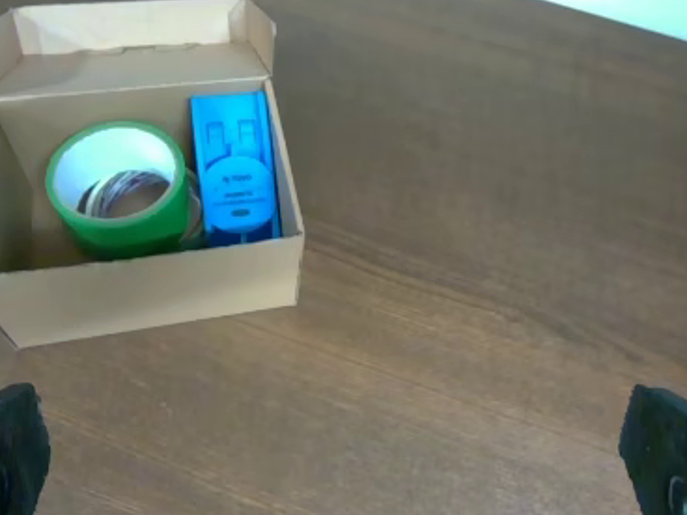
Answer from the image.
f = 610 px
With respect to the fingers, the box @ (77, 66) is located on the left.
The forward offset of the green tape roll from the gripper's fingertips along the gripper's pointing direction is 34.3 centimetres.
Along the tool axis, the blue case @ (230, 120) sits beyond the tool tip by 34.4 centimetres.
I need to move sideways to line up with the green tape roll, and the move is 16.7 centimetres to the left.
The box has a depth from the camera of 43.9 centimetres.
